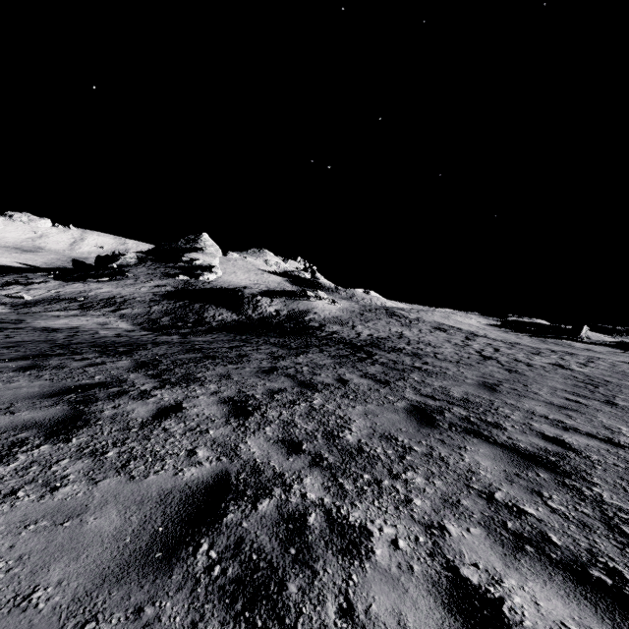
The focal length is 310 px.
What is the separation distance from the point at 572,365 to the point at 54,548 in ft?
65.2

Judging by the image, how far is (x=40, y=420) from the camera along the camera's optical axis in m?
3.84

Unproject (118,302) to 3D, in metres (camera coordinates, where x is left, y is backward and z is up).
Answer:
(20.67, -33.16, 1.30)

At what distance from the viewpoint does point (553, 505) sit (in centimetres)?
303

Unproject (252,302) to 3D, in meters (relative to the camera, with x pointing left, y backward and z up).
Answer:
(7.08, -35.66, 1.39)

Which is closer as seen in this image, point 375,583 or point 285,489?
point 375,583

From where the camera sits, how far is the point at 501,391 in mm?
8102

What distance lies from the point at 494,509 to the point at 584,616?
3.31 ft

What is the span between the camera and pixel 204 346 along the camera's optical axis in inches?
483

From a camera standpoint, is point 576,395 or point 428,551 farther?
point 576,395

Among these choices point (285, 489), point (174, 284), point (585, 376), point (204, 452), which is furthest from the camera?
point (174, 284)

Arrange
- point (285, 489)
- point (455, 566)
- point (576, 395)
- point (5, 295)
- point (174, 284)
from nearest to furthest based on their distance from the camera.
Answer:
point (455, 566)
point (285, 489)
point (576, 395)
point (5, 295)
point (174, 284)

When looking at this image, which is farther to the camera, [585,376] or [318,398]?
[585,376]

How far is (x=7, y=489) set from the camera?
8.09ft

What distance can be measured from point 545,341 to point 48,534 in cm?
4981

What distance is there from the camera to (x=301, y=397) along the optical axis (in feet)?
19.3

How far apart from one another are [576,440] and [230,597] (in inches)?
220

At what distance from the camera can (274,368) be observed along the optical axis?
8539mm

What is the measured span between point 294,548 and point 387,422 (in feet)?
10.1

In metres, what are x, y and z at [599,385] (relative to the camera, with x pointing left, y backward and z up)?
(-9.61, -10.62, -2.41)

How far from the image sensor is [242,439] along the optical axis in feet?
12.5

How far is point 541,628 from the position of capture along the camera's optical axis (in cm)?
174

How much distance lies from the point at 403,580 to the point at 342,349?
489 inches
